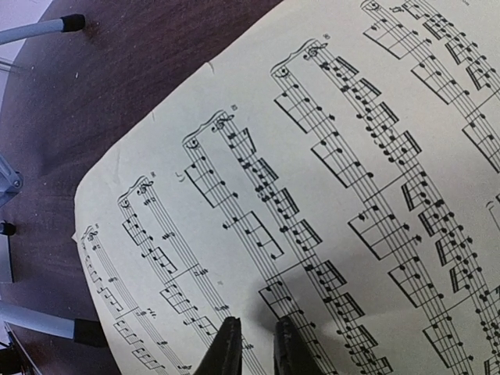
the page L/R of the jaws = right
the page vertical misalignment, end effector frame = up 2.0 inches
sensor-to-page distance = 3.6 inches
